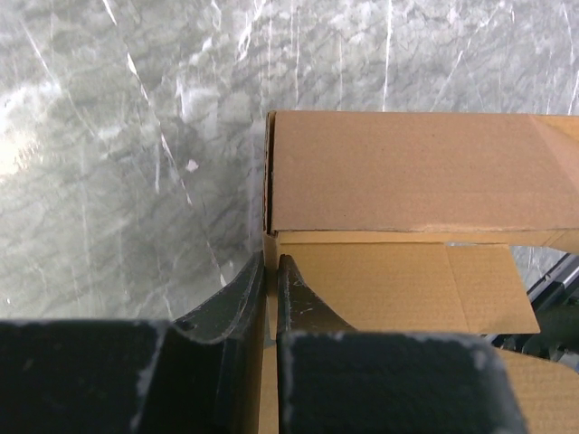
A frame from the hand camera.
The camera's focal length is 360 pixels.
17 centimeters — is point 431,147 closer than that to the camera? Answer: Yes.
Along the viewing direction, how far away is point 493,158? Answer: 12.6 centimeters.
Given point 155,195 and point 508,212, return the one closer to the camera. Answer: Point 508,212.
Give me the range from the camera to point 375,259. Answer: 21.4 centimeters.
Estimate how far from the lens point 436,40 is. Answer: 27.5 centimeters.
